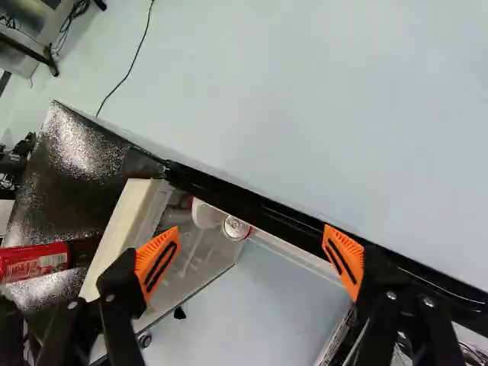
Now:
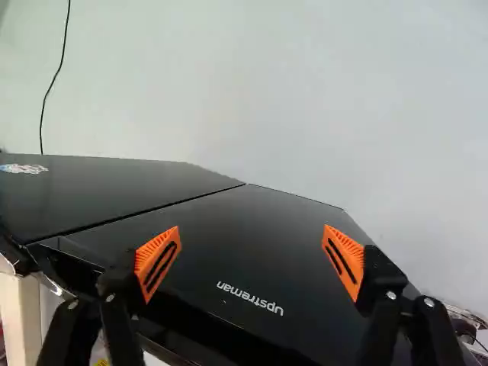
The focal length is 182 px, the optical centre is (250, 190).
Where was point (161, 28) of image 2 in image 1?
[218, 62]
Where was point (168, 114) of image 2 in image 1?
[209, 128]
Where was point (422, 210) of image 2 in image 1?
[429, 239]
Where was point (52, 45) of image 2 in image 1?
[122, 59]
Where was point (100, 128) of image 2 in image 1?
[147, 131]
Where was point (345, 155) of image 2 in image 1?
[360, 181]
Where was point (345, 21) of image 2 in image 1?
[369, 76]
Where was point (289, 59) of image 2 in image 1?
[320, 99]
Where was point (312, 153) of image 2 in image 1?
[331, 176]
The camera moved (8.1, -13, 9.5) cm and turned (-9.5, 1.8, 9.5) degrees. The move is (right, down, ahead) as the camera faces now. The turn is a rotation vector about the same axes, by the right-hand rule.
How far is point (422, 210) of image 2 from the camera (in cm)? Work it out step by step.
Match in image 1: (429, 239)
Lens distortion: small
Corrected for the turn = (429, 239) rotated by (9.5, -1.8, -9.5) degrees = (418, 179)
Parallax in y = 179 - 210 = -31 px
Pixels from centre = 179 - 190 = -11 px
Depth = (focal length × move down - pixels from centre × move ahead) / parallax = (182 × (-13) - (-11) × 9.5) / (-31) = (-2366 - (-104.5)) / (-31) = -2261.5 / (-31) = 73.0 cm
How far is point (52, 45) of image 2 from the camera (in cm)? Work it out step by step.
Match in image 1: (122, 59)
Lens distortion: too large to triangulate
Estimated depth ≈ 126.8 cm
